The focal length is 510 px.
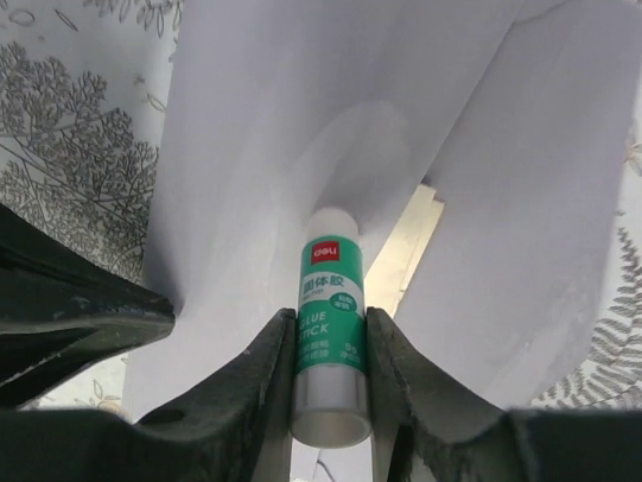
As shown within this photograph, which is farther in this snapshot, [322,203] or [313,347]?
[322,203]

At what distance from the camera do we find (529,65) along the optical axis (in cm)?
15.0

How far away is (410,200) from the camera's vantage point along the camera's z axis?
0.567 ft

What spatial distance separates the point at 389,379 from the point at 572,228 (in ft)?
0.353

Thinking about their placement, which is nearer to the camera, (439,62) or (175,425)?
(175,425)

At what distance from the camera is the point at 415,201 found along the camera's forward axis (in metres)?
0.172

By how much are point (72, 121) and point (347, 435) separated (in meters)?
0.141

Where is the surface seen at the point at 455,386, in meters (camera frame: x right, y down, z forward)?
(0.023, 0.025, 0.087)

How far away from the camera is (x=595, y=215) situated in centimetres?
16.5

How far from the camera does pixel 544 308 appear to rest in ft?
0.595

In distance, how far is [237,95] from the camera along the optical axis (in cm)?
16.8

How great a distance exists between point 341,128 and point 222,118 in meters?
0.040

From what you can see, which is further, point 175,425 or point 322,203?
point 322,203

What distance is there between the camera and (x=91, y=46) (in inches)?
6.64

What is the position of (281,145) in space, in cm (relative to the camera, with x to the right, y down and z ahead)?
(-1.3, -3.2, 17.2)

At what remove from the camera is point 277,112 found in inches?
6.60

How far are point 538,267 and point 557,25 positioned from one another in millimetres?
77

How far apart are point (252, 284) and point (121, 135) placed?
7.0cm

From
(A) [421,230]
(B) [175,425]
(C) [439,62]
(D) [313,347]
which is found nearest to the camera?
(B) [175,425]

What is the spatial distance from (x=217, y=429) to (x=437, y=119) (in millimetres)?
125

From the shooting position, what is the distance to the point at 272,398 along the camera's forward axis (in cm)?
8.9

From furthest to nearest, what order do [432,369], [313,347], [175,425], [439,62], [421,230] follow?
[421,230]
[439,62]
[313,347]
[432,369]
[175,425]

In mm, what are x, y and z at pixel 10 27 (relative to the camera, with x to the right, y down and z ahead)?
(-101, -69, 170)
